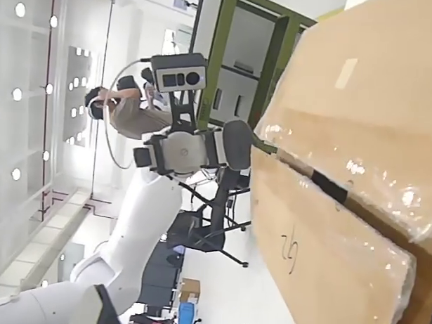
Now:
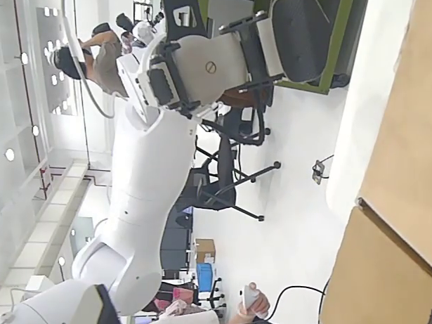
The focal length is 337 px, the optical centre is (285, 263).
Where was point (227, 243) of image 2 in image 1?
[212, 285]
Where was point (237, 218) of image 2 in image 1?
[223, 262]
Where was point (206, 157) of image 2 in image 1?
[202, 202]
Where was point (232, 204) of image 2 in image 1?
[219, 248]
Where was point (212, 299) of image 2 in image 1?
out of view
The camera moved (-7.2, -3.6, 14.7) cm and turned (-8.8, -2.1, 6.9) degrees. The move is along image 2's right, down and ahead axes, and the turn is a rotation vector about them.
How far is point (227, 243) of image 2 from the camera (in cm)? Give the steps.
In image 1: (212, 285)
Lens distortion: small
Without the rotation = (212, 285) rotated by (8.8, 2.1, -6.9) degrees = (225, 241)
Shift in x = 225 - 227 = -2 px, too small to triangulate
Estimated depth ~ 394.7 cm
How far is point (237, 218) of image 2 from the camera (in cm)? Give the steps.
In image 1: (223, 262)
Lens distortion: small
Without the rotation = (223, 262) rotated by (8.8, 2.1, -6.9) degrees = (232, 217)
Shift in x = 232 - 237 = -5 px, too small to triangulate
Estimated depth ~ 351.0 cm
